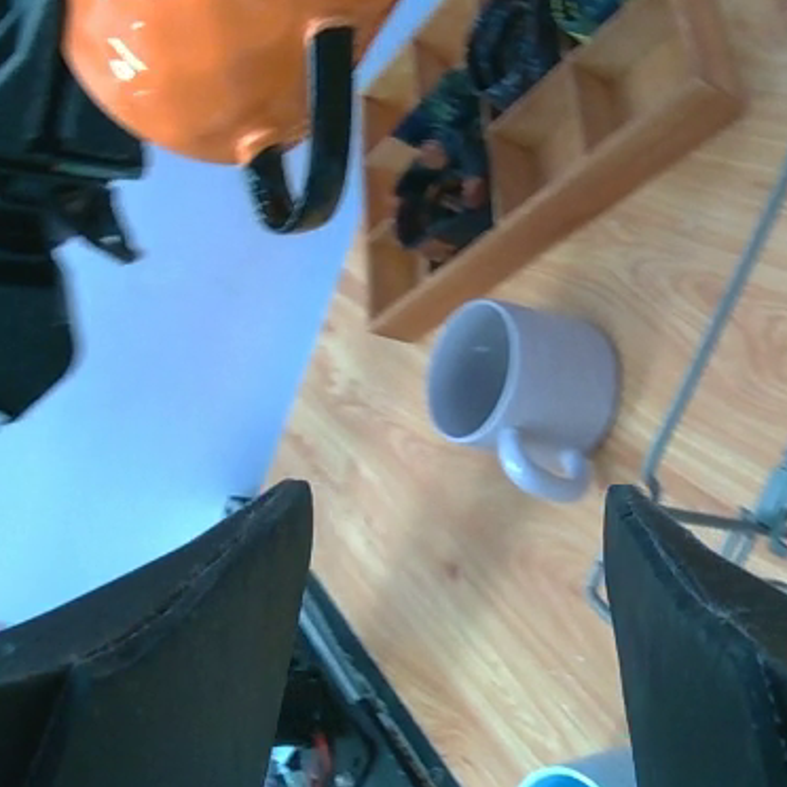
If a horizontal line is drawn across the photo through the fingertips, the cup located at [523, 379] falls above it.
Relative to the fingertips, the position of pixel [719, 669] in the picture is lower.
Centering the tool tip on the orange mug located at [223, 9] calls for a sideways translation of 59mm to the left.
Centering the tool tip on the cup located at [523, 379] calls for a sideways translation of 25mm to the right.
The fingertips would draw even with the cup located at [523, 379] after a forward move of 238mm.
